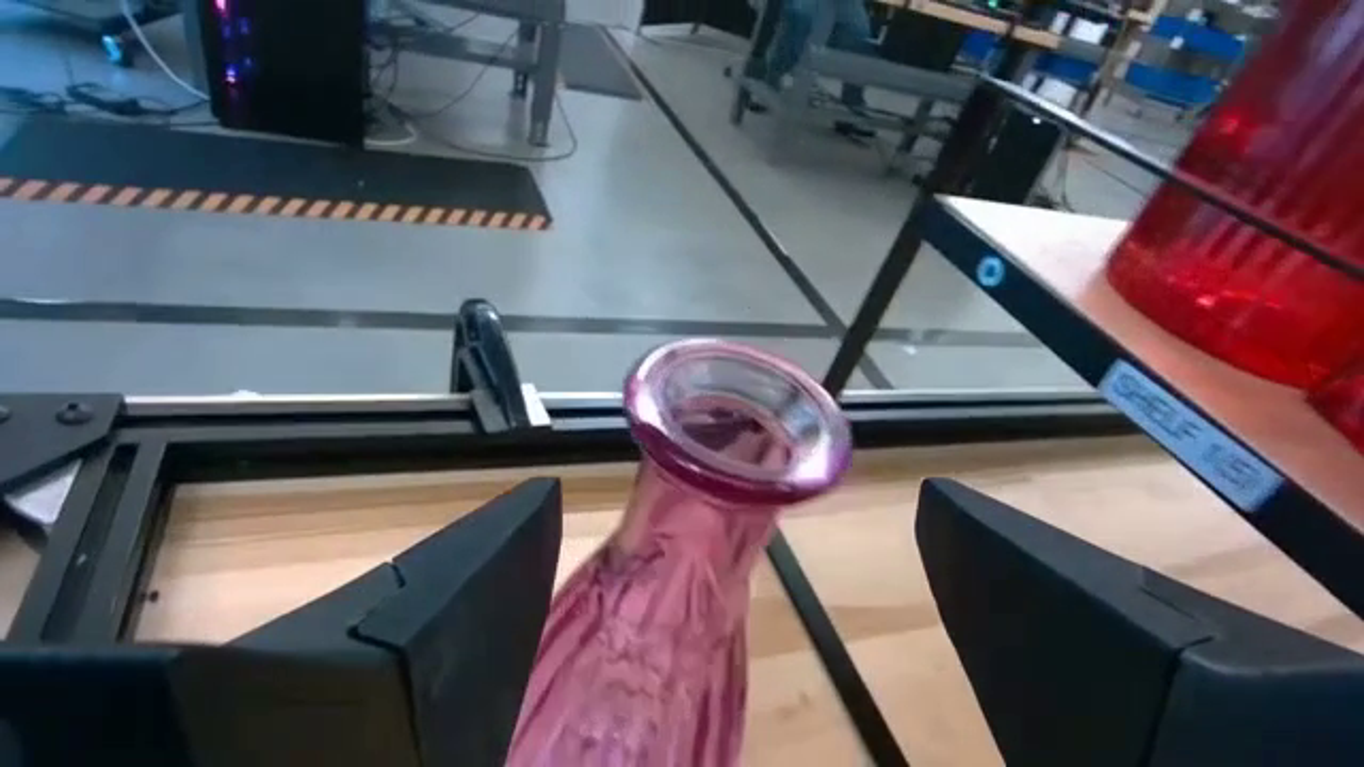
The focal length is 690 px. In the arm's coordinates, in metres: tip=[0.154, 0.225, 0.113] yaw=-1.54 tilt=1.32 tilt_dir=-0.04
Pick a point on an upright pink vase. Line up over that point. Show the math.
Upright pink vase: pixel (672, 576)
Spot straight below the gripper: (750, 510)
Gap right in the image ~ -0.010 m
Gap up in the image ~ -0.009 m
Image right, in the arm's axes = (cos(yaw), sin(yaw)) = (cos(-1.54), sin(-1.54)) = (0.031, -1.000)
Image up, in the arm's axes = (-sin(yaw), cos(yaw)) = (1.000, 0.031)
Move = gap right * image right + gap up * image up = -0.010 * (0.031, -1.000) + (-0.009) * (1.000, 0.031) = (-0.009, 0.010) m
Target = tip + move = (0.154, 0.225) + (-0.009, 0.010) = (0.145, 0.235) m
Length of the move = sqrt((-0.009)**2 + 0.010**2) = 0.013 m
Lined up already (within 0.02 m)? 0.013 < 0.02, so yes
